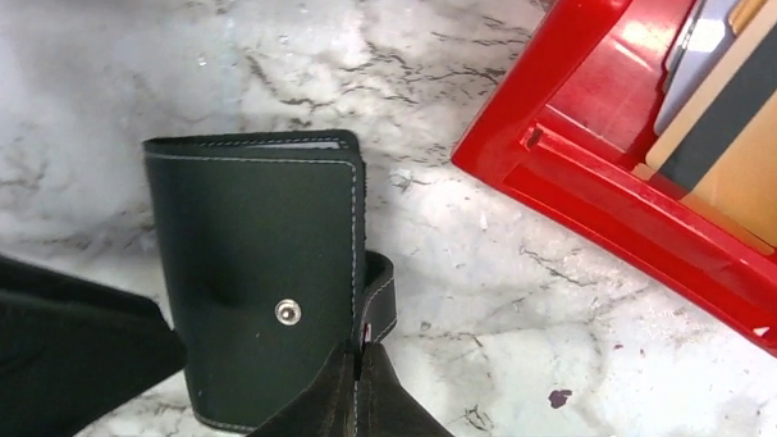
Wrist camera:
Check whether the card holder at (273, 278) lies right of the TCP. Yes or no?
No
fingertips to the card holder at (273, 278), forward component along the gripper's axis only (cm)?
Approximately 2.6cm
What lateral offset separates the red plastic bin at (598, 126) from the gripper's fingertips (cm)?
Right by 7.3cm
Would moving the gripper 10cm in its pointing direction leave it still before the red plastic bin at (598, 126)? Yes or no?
No
